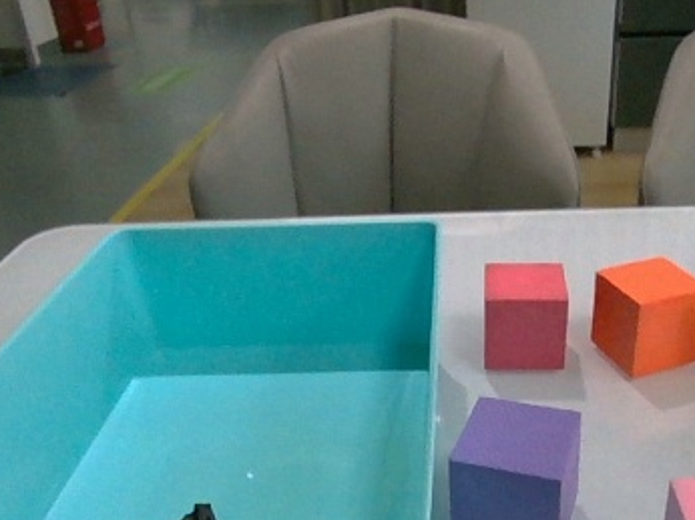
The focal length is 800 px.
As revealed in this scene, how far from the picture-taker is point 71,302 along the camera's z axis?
534mm

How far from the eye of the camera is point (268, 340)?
2.062ft

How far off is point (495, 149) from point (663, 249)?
0.994ft

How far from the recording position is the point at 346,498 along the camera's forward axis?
472 mm

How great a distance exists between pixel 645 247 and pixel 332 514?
1.484 ft

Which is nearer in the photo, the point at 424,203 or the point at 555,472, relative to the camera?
the point at 555,472

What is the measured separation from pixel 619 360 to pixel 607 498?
14.1 cm

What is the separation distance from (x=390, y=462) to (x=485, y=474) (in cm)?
11.5

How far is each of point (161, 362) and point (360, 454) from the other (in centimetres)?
19.7

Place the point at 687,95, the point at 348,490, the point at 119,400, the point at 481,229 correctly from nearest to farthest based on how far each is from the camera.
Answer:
1. the point at 348,490
2. the point at 119,400
3. the point at 481,229
4. the point at 687,95

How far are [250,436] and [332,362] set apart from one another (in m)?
0.096

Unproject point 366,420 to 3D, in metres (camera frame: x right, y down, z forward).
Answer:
(0.013, 0.109, 0.540)

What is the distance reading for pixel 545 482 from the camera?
0.379 m

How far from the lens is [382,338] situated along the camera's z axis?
61.3cm

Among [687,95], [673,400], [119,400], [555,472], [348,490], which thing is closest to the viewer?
[555,472]

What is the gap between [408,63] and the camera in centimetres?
106.6

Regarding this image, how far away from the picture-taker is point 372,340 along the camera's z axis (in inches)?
24.20

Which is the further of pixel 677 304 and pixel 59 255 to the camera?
pixel 59 255

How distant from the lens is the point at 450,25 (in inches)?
41.87

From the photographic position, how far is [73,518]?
0.481 metres

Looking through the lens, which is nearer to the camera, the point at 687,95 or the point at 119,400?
the point at 119,400

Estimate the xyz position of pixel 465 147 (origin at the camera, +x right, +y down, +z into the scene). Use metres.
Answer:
(0.152, -0.143, 1.034)

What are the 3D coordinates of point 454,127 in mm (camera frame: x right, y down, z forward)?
(139, -169, 1037)
